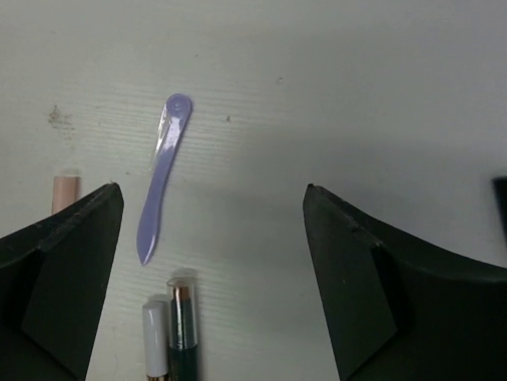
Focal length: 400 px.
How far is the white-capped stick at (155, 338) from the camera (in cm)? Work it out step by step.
Physical size ≈ 1.4 cm
Endpoints: (143, 340), (167, 338)
Size in pixels = √((167 − 143)² + (340 − 338)²) = 24 px
Distance = focal length × physical size / size in pixels = 400 × 1.4 / 24 = 23.3 cm
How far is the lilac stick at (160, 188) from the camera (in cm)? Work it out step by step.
Physical size ≈ 10.6 cm
Endpoints: (143, 265), (181, 94)
Size in pixels = √((181 − 143)² + (265 − 94)²) = 175 px
Distance = focal length × physical size / size in pixels = 400 × 10.6 / 175 = 24.2 cm
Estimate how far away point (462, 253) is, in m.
0.225
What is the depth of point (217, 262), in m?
0.237
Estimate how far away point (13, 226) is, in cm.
24.8
